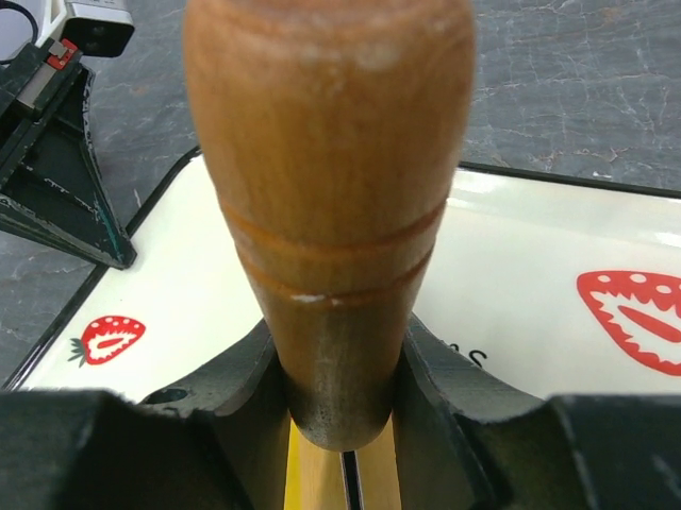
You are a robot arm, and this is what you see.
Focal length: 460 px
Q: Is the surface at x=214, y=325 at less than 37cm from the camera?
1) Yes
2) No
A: 1)
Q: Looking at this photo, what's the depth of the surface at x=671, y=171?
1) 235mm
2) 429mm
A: 1)
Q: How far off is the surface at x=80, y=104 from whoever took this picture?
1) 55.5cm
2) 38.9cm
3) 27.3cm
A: 3)
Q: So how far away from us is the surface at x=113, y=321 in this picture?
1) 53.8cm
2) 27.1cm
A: 2)
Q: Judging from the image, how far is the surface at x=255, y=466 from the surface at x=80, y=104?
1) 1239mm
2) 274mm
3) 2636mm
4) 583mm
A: 2)
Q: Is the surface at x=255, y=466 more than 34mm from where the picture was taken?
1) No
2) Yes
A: 2)
